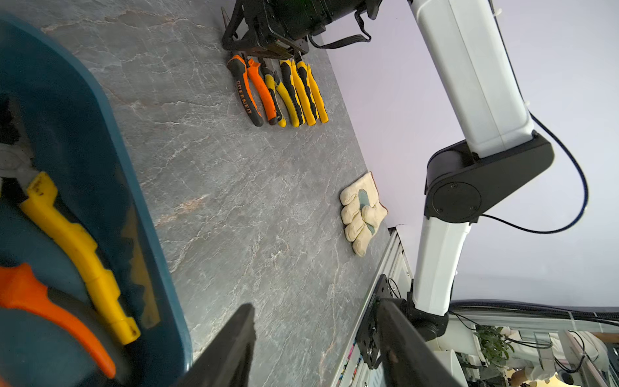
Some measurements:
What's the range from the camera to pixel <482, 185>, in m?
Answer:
Approx. 0.234 m
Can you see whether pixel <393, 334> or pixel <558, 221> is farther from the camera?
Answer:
Pixel <558, 221>
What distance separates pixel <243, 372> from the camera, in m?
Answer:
Approx. 0.086 m
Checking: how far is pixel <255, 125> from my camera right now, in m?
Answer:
Approx. 0.333 m
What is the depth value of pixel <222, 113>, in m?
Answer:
Approx. 0.292 m
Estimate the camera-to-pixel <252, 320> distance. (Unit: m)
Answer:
Approx. 0.097 m
